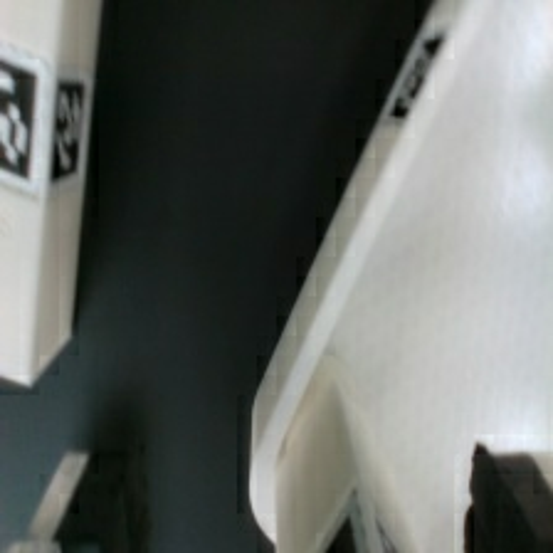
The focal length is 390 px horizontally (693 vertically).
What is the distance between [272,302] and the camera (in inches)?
6.49

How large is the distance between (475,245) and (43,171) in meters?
0.163

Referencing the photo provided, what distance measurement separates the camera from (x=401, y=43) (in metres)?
0.153

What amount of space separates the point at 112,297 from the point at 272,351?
0.068 m

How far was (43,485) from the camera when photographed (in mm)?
171

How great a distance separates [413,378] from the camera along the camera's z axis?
17.0 centimetres

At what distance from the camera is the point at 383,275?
0.537 feet

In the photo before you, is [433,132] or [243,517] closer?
[433,132]

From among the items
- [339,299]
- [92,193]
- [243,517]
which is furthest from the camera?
[243,517]

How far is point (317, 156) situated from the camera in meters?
0.158

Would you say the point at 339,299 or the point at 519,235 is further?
the point at 519,235

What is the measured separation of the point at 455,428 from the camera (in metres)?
0.175

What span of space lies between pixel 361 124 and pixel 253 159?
44 millimetres

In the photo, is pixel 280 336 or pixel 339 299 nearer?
pixel 339 299

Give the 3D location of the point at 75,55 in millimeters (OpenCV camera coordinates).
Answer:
(-70, -42, 134)

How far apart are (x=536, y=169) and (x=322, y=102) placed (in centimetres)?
9.0

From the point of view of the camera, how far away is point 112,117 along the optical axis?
0.500 ft

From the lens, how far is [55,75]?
0.122 meters

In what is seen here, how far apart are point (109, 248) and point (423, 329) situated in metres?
0.133

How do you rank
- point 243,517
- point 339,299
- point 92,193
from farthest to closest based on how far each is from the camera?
point 243,517 > point 92,193 > point 339,299

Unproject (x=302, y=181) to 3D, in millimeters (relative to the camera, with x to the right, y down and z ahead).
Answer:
(9, -21, 159)

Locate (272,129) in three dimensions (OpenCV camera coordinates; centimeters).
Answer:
(-0.3, -3.2, 15.6)

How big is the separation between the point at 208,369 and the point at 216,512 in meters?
0.039
